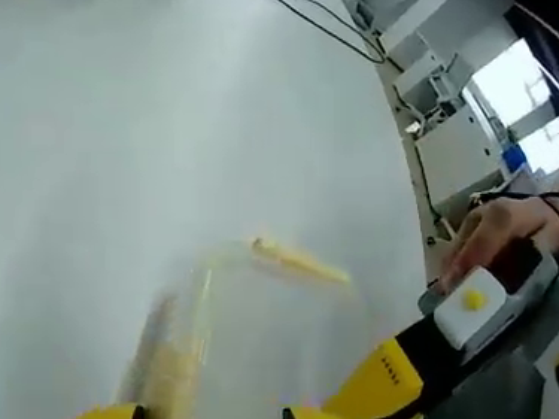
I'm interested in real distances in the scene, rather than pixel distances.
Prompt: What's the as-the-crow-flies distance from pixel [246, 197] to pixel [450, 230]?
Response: roughly 264.2 centimeters

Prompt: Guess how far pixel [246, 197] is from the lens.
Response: It's about 25.8 centimeters away.

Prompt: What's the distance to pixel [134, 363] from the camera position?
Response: Depth: 15.1 centimeters.

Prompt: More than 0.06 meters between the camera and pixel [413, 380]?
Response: Yes

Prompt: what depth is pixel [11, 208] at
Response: Looks like 14.5 centimeters.

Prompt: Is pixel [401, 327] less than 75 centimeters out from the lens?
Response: Yes

